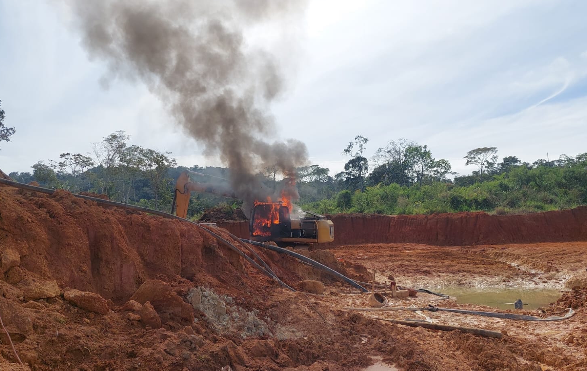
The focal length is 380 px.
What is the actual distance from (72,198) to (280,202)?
8.72 m

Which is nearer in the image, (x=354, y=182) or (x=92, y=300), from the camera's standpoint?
(x=92, y=300)

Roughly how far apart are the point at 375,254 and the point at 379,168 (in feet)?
81.5

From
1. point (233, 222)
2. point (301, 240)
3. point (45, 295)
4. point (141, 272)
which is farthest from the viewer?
point (233, 222)

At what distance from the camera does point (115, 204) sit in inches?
297

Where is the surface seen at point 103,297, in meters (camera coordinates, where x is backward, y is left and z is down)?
(-5.50, 2.79, 1.65)

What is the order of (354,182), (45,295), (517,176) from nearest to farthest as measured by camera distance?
(45,295), (517,176), (354,182)

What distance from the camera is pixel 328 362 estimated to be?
534 centimetres

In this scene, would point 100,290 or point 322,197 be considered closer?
point 100,290

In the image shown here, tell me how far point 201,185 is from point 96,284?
7424mm

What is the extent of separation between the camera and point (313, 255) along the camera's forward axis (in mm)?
12884

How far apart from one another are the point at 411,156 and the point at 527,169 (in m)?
13.3

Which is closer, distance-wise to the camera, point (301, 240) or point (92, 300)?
point (92, 300)

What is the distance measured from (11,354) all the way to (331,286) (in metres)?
9.43

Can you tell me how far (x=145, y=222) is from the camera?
714 centimetres

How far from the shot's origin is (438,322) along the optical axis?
785 cm

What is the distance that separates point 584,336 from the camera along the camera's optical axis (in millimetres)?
6874

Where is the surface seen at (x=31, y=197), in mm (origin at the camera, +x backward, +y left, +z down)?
(-5872, 4134, 189)

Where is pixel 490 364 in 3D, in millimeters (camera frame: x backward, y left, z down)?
(-5712, -2931, 2661)

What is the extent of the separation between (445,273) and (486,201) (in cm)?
1419

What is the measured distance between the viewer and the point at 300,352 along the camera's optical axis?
17.8 ft

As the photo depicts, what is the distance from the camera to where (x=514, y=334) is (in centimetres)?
729

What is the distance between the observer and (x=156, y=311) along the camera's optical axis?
17.5ft
